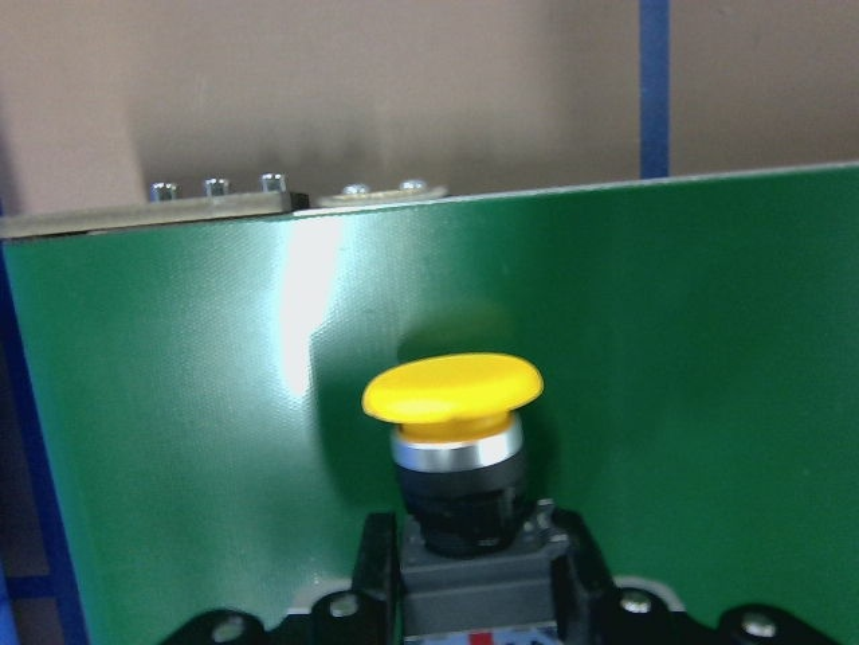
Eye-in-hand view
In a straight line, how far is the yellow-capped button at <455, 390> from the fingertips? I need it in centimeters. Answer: 5.0
